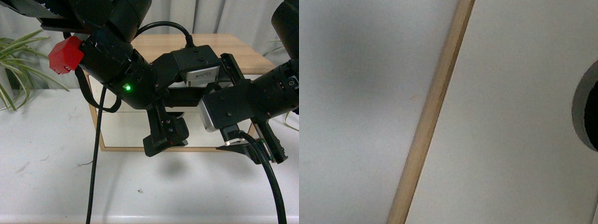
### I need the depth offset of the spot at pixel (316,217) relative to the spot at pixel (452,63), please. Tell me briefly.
Just about -0.040m.

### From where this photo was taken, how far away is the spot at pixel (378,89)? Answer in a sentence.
Its depth is about 0.223m.

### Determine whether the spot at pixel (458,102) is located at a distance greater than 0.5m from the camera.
No.

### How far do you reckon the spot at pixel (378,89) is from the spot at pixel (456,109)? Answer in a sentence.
My estimate is 0.044m.

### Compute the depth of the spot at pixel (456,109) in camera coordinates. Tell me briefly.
0.232m or so.

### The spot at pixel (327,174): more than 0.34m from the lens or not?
No.

